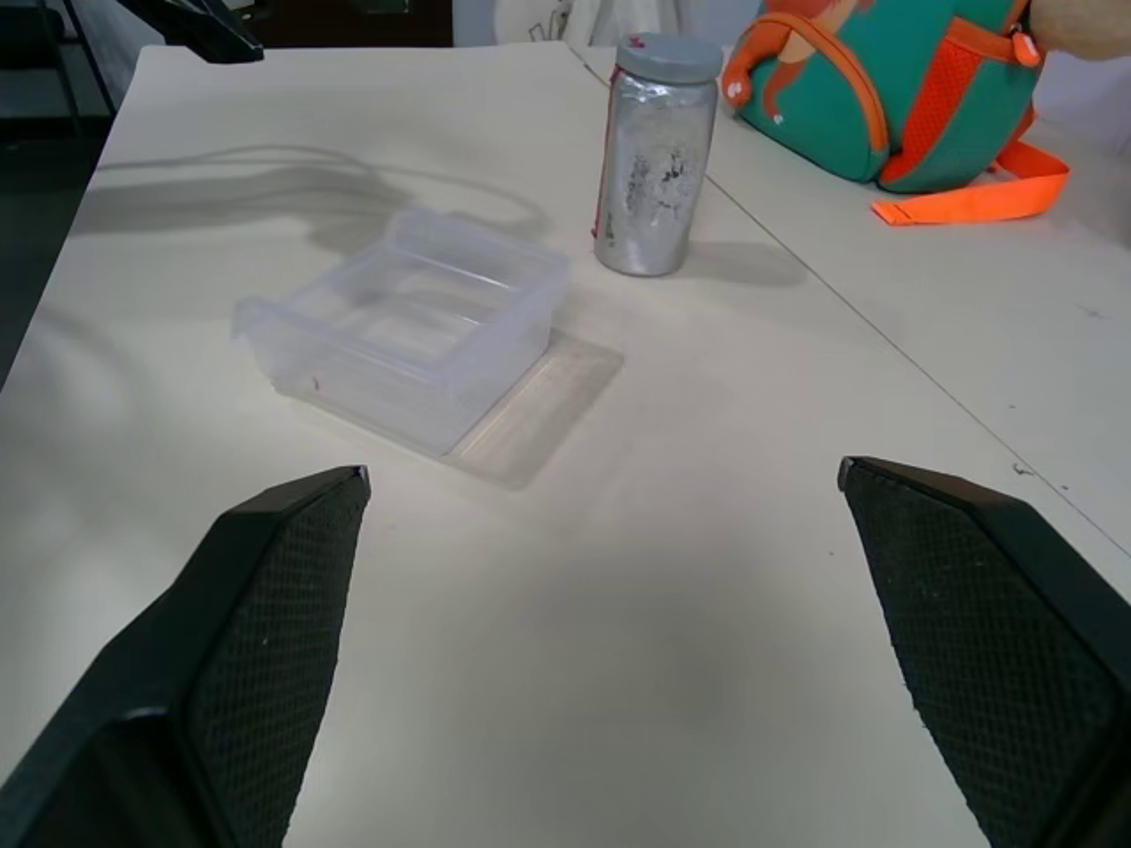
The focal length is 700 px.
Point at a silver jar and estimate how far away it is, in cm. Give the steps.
Location: (665, 92)
Opposite edges: (607, 148), (705, 162)
Size in the image = √((705 − 607)² + (162 − 148)²) = 99 px
Actual size ≈ 5.1 cm
Depth = focal length × actual size ÷ size in the image = 700 × 5.1 ÷ 99 = 36.1 cm
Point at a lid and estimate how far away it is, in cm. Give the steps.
Location: (661, 57)
Opposite edges: (617, 52), (722, 64)
Size in the image = √((722 − 617)² + (64 − 52)²) = 106 px
Actual size ≈ 5.1 cm
Depth = focal length × actual size ÷ size in the image = 700 × 5.1 ÷ 106 = 33.7 cm
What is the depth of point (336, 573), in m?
0.089
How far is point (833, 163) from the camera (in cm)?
52.9
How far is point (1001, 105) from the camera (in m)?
0.459
